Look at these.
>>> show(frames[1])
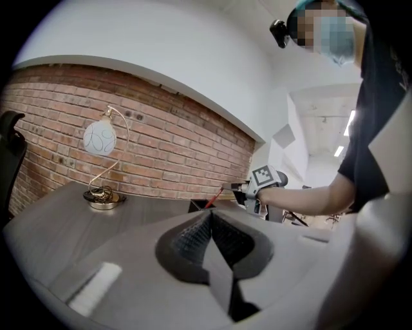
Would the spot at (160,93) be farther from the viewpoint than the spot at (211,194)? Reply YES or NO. NO.
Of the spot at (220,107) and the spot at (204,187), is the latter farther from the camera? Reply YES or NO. YES.
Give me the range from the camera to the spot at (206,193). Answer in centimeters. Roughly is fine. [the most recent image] 75
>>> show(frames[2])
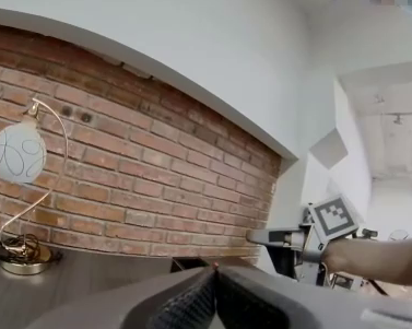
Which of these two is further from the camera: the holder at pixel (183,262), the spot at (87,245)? spot at (87,245)
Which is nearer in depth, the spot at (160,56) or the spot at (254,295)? spot at (254,295)
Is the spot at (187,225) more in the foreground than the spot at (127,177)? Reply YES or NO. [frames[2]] NO.
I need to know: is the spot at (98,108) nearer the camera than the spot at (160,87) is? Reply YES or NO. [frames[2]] YES.
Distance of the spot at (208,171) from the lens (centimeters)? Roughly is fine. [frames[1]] 74
